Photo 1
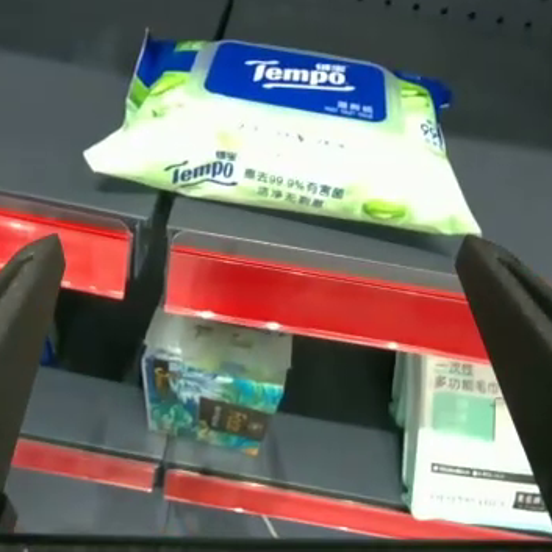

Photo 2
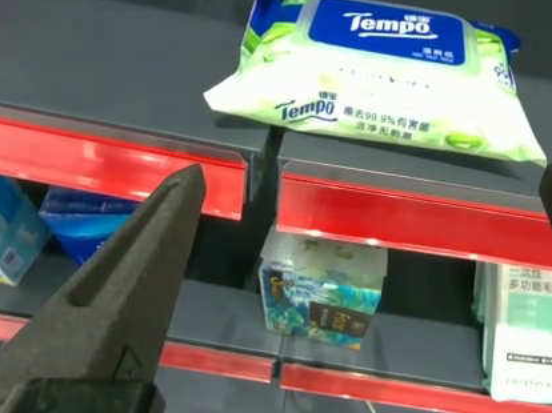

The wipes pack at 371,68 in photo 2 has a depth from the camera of 25 centimeters.
